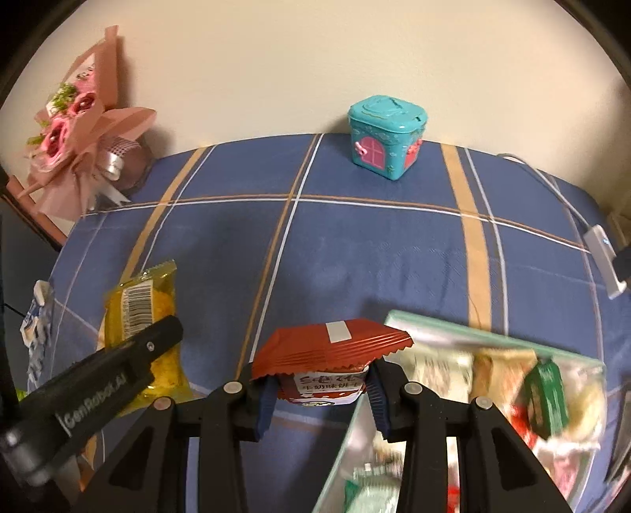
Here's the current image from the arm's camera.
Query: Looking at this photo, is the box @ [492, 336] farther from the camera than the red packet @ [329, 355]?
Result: yes
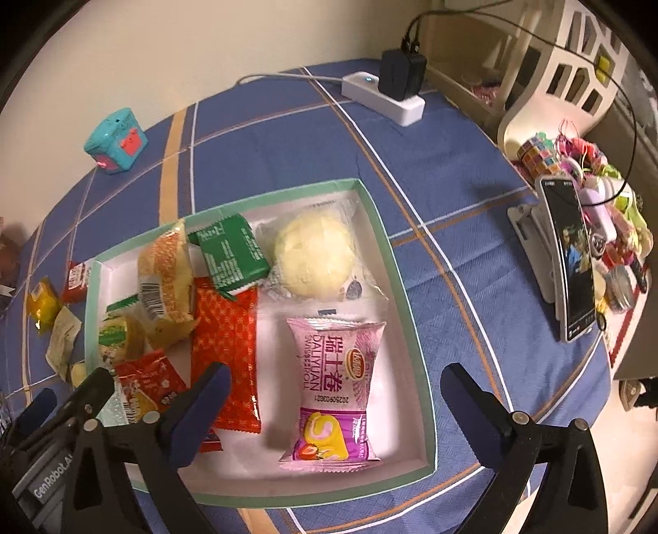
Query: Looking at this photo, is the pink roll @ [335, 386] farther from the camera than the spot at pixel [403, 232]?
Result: no
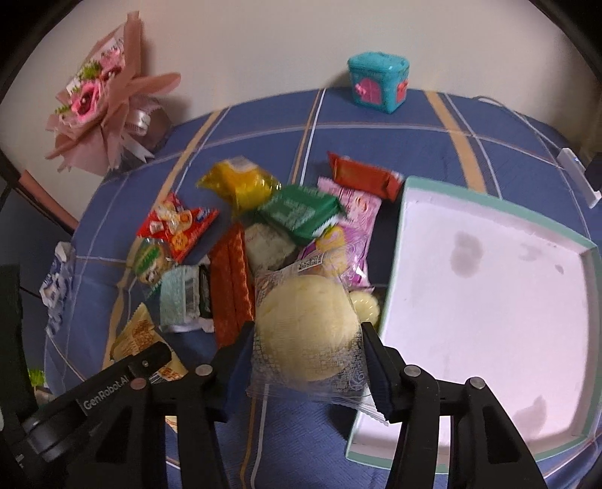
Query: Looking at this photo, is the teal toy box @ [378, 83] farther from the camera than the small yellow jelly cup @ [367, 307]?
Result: yes
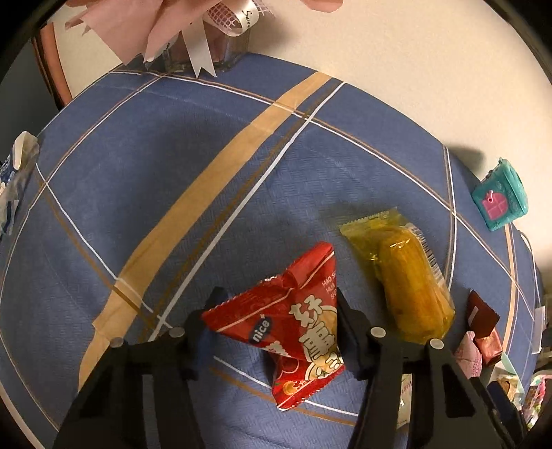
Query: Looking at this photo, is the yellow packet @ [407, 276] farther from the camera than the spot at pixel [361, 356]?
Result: yes
